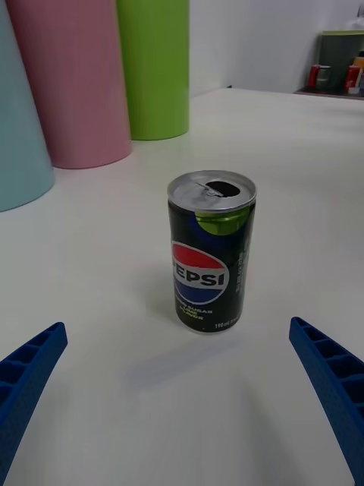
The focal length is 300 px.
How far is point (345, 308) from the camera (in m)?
0.227
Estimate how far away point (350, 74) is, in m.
1.369
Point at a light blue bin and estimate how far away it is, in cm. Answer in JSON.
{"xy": [26, 168], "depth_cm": 37.1}
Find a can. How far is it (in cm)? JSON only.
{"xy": [211, 225], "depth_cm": 15.9}
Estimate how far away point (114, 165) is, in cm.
48.3
